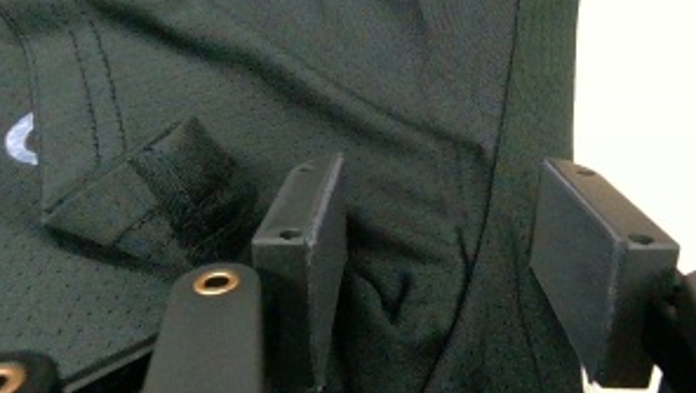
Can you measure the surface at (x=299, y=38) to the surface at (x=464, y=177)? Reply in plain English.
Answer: Looks like 2.7 inches.
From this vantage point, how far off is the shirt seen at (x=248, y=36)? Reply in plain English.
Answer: Estimated at 6.0 inches.
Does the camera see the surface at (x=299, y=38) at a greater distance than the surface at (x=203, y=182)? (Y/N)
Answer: Y
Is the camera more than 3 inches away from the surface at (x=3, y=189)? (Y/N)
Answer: Y
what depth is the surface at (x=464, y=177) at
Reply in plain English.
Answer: The camera is 4.7 inches from the surface at (x=464, y=177).
